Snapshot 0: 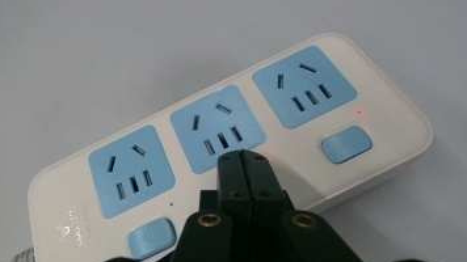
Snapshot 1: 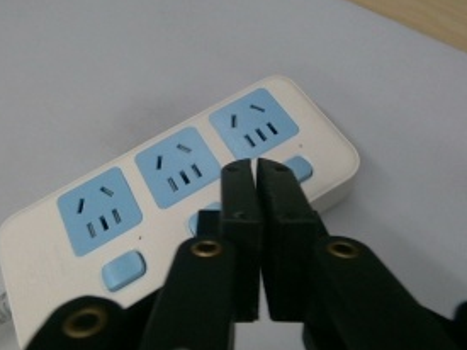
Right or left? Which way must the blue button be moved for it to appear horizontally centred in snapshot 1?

right

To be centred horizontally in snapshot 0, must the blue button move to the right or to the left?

left

